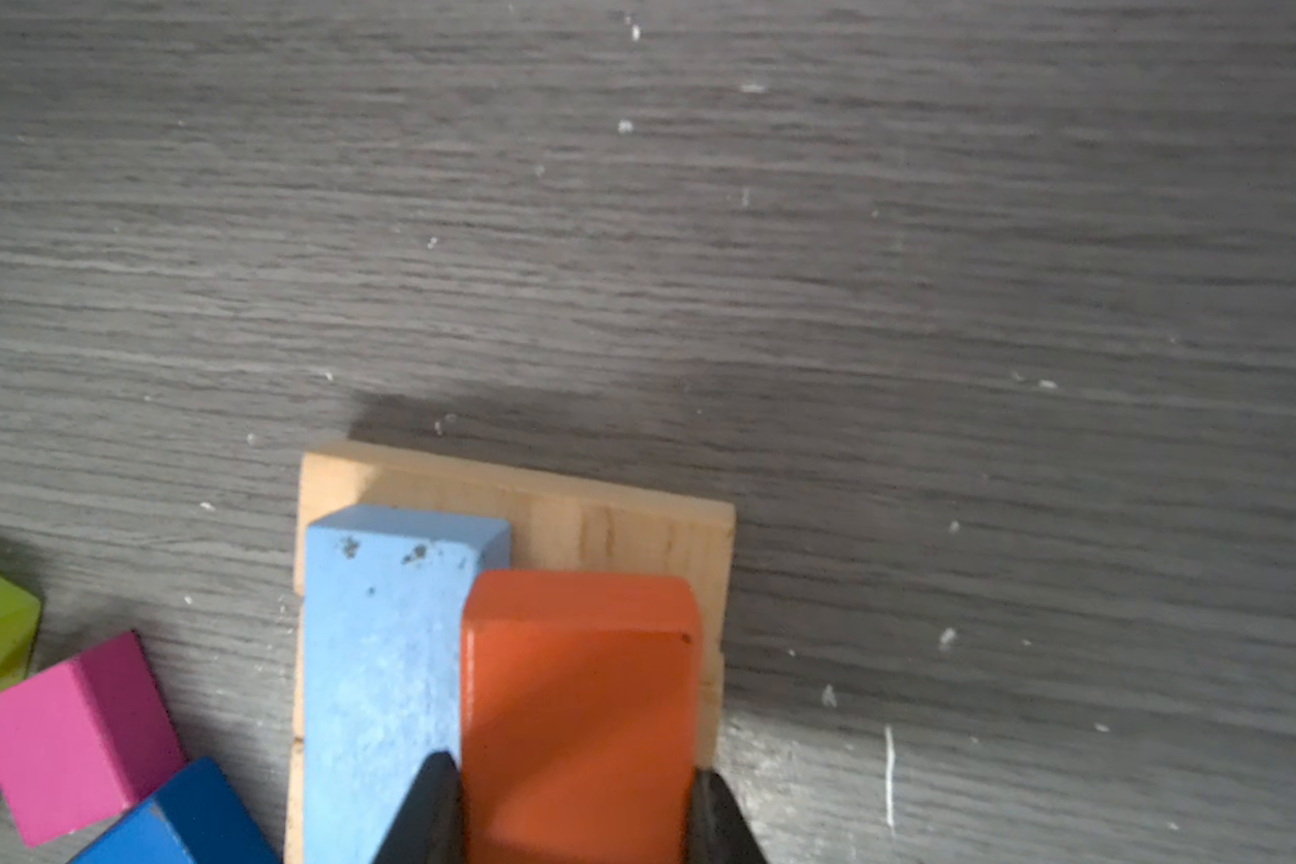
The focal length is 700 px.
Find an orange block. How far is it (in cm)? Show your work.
Position in the image: (581, 648)
Endpoints: (464, 795), (688, 797)
Span in pixels = √((688 - 464)² + (797 - 795)²) = 224 px
Actual span ≈ 2.7 cm
Distance from the camera = focal length · actual span / span in pixels = 700 · 2.7 / 224 = 8.4 cm
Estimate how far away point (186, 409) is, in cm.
14.4
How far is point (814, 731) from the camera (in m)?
0.122
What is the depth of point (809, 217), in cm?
11.4
